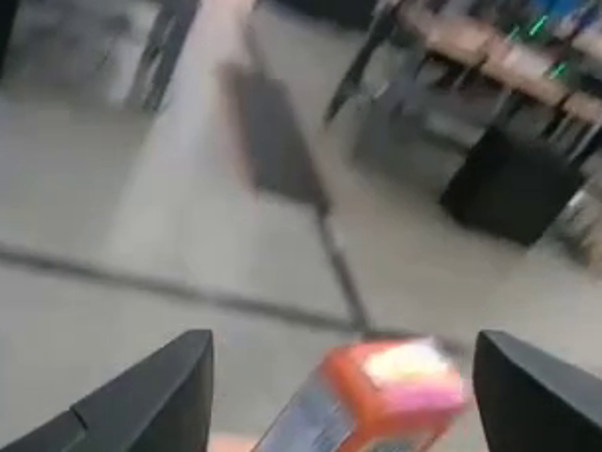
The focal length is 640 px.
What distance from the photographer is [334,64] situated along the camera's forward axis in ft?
16.480

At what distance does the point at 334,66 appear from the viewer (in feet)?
16.339

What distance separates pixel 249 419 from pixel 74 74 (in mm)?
2006

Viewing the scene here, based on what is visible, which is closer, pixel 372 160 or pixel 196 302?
pixel 196 302

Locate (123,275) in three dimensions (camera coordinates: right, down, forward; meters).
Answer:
(-0.576, 0.161, 2.063)

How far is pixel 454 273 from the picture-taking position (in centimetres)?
313.3

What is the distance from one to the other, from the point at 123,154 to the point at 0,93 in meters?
0.552

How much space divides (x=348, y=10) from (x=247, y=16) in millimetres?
790

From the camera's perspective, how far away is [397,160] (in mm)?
4020

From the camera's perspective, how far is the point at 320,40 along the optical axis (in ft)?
17.226

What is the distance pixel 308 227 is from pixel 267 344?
85.8cm

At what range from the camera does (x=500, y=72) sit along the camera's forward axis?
348.9 cm

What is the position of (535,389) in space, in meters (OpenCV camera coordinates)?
(0.031, 0.022, 0.084)

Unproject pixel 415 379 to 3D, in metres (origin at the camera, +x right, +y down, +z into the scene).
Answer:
(0.056, 0.075, 0.309)

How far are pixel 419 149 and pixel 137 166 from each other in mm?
2287

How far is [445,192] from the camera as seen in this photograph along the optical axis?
3.964 metres

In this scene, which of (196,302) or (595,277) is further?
(595,277)

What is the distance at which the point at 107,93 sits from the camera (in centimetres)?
302.3

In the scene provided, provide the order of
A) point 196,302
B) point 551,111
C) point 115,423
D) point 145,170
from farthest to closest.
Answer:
1. point 551,111
2. point 145,170
3. point 196,302
4. point 115,423

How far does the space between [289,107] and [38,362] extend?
8.537ft

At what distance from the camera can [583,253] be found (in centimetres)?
415.4

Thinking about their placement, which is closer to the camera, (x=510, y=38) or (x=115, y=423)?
(x=115, y=423)

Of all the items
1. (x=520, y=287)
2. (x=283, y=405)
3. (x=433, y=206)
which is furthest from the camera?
(x=433, y=206)
